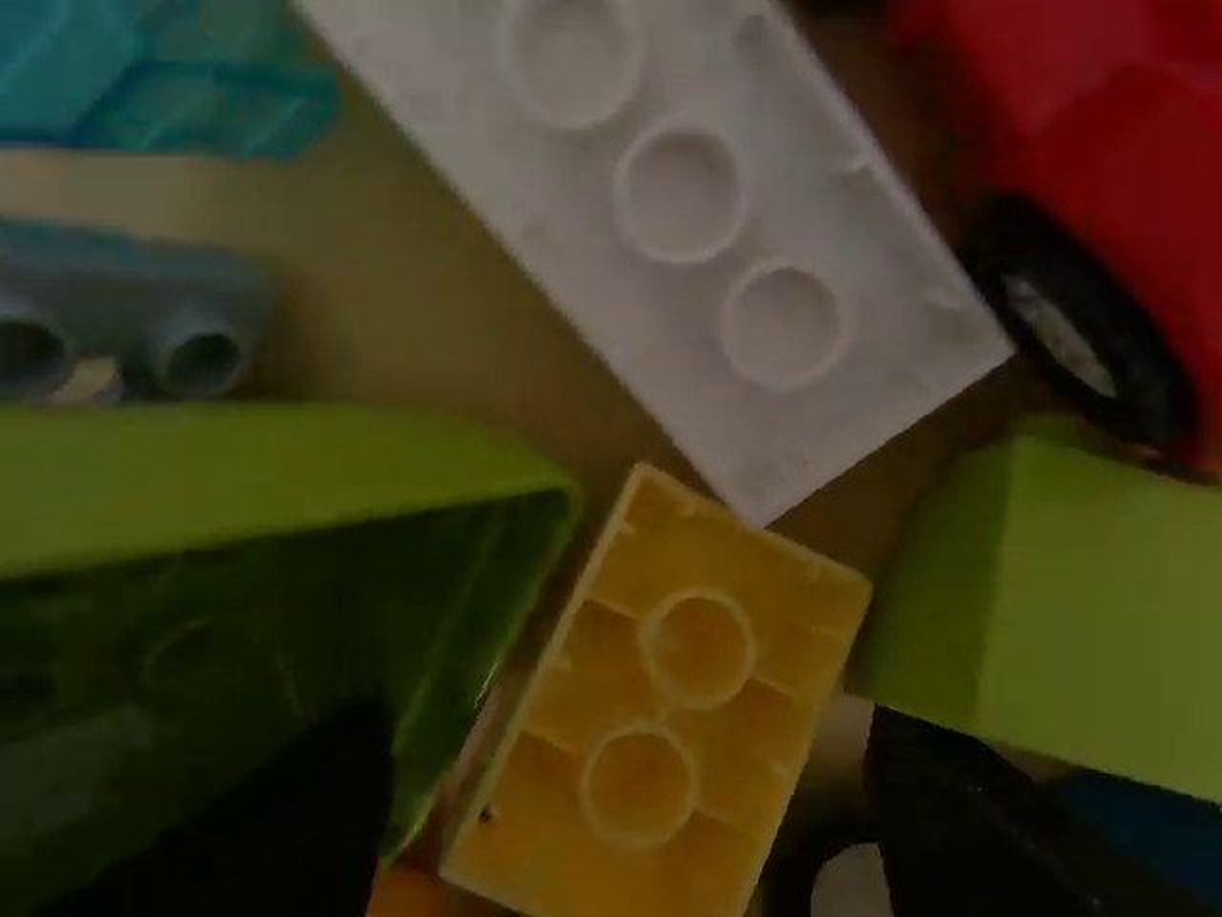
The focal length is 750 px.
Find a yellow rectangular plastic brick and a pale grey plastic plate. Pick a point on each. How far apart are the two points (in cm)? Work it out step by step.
Yellow rectangular plastic brick: at (697, 648), depth ≈ 9.2 cm
Pale grey plastic plate: at (755, 289), depth ≈ 7.5 cm
Difference across the image ≈ 4.1 cm
Depth difference = 9.2 − 7.5 = 1.7 cm
Total distance = √(difference across the image² + depth difference²) = √(4.1² + 1.7²) = 4.4 cm
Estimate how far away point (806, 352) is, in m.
0.077
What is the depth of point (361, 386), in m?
0.097
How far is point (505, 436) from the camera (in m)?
0.093
